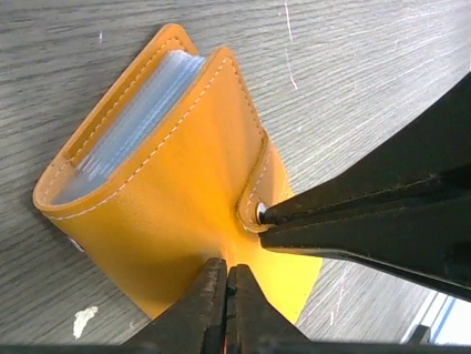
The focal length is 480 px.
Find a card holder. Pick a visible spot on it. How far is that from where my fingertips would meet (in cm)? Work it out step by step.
Where the fingertips would meet: pixel (217, 274), depth ≈ 14.9 cm
Card holder: pixel (162, 214), depth ≈ 12.6 cm
Ahead = object depth − fingertip depth = 12.6 − 14.9 = -2.3 cm
Right of the fingertips ≈ -1.4 cm
Down from the fingertips ≈ -1.8 cm
Straight-line distance = √(ahead² + right² + down²) = √((-2.3)² + (-1.4)² + (-1.8)²) = 3.2 cm
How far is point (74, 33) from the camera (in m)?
0.128
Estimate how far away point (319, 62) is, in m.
0.239
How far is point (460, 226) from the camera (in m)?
0.088
